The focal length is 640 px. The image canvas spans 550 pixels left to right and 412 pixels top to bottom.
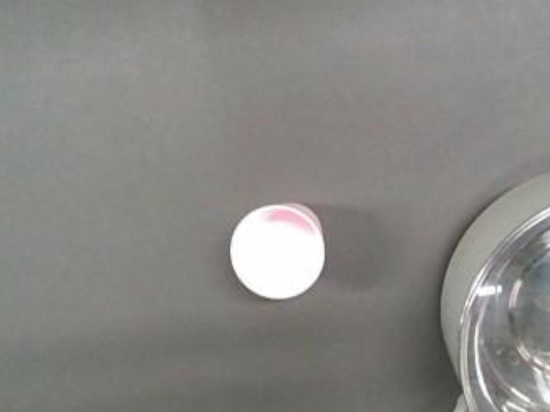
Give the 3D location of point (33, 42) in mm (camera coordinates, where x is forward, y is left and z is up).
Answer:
(626, 218, 149)

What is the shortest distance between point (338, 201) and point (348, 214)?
16mm

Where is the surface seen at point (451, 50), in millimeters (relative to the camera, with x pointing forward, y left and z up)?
(564, -158, 139)

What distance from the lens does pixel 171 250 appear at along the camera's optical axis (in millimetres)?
633

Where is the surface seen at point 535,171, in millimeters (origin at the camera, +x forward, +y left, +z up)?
(566, -240, 32)

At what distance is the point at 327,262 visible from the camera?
61.1 cm

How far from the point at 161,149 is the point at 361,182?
19.0 cm

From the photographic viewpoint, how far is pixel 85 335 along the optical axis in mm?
660

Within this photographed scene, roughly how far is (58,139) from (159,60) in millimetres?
123

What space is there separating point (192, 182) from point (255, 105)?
9.5 centimetres

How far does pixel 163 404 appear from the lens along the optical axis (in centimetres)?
65.8

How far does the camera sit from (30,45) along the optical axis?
0.626 m

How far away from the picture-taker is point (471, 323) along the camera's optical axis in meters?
0.468

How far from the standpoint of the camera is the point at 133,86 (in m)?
0.616

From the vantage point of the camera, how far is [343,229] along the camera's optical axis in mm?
603

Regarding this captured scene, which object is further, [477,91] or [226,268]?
[226,268]

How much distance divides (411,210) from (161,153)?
24.0cm

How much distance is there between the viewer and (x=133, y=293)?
25.43 inches

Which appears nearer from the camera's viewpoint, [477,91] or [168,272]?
[477,91]

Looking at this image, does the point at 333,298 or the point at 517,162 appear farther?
the point at 333,298

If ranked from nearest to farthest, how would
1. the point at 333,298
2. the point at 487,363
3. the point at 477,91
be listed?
the point at 487,363, the point at 477,91, the point at 333,298

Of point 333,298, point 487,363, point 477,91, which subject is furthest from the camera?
point 333,298

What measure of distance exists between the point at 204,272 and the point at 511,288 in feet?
0.945
